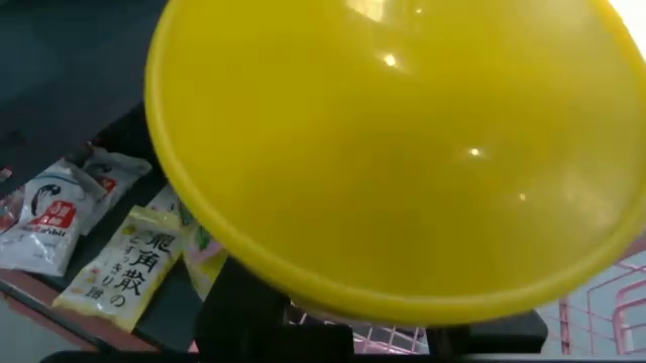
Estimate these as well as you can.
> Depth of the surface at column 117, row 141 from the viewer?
Roughly 72.2 cm.
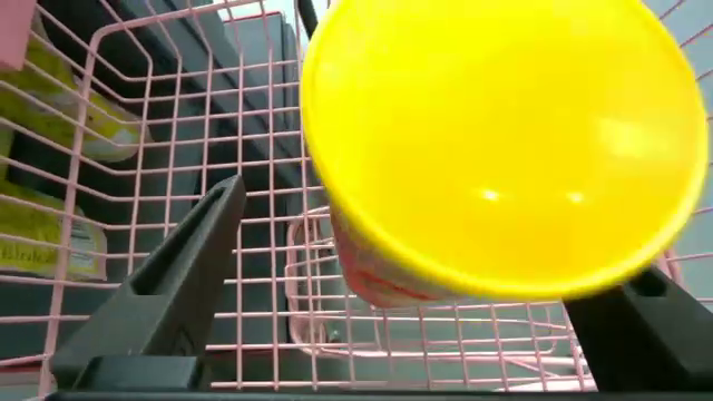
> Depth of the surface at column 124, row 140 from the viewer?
Roughly 38.1 cm.
